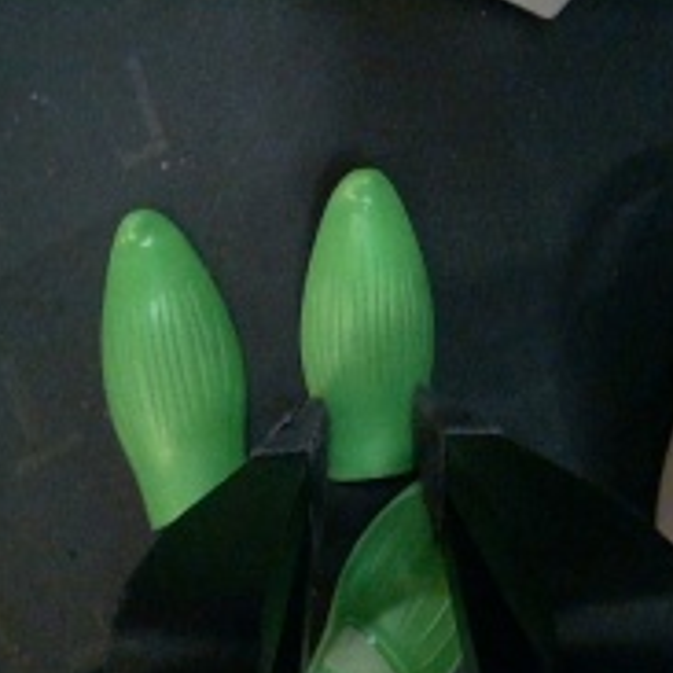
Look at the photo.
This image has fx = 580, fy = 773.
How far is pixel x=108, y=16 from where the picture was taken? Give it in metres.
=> About 0.142 m.
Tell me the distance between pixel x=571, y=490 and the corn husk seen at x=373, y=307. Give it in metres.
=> Estimated: 0.054 m.
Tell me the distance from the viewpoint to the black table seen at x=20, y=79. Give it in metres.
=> Looks like 0.140 m.
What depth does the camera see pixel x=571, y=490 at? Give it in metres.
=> Pixel x=571, y=490 sits about 0.093 m away.
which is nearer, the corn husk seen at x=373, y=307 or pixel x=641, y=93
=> The corn husk seen at x=373, y=307 is nearer.
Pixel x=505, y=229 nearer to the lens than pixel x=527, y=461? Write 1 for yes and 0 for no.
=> 0
